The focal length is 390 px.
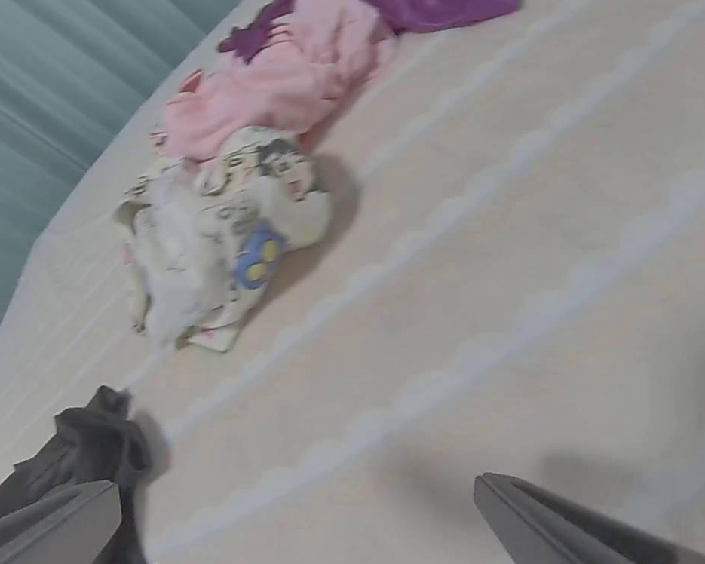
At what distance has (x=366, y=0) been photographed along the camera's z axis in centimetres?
31.0

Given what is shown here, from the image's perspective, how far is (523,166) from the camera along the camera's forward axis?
19.1 cm

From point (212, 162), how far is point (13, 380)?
67.4 cm

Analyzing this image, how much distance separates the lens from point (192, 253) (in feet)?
0.740

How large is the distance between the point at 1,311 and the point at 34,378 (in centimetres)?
197.8

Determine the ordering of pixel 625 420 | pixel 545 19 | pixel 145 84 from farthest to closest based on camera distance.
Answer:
pixel 145 84 → pixel 545 19 → pixel 625 420

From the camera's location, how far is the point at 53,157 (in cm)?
137.1

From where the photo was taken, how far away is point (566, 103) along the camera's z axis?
7.59 inches

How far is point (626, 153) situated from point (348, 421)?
178 mm

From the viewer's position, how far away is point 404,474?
0.149m

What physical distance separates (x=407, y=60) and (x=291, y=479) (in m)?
0.314

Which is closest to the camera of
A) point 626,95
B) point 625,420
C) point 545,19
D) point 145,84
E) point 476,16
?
point 625,420

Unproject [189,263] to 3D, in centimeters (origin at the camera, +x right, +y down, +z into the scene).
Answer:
(-10.1, -1.2, 23.0)

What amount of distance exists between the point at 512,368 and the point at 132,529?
0.831 ft

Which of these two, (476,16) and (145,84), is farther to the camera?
(145,84)

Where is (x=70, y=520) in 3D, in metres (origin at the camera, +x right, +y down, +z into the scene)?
(-0.056, 0.049, 0.059)

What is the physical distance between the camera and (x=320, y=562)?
145 mm

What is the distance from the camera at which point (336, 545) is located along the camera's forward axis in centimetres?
14.6

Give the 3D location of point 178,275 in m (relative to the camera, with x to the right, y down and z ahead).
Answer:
(-0.111, -0.004, 0.234)

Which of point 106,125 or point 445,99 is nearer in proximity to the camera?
point 445,99

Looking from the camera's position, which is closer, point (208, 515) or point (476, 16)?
point (208, 515)

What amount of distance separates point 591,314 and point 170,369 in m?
0.277

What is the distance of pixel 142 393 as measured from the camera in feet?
0.938
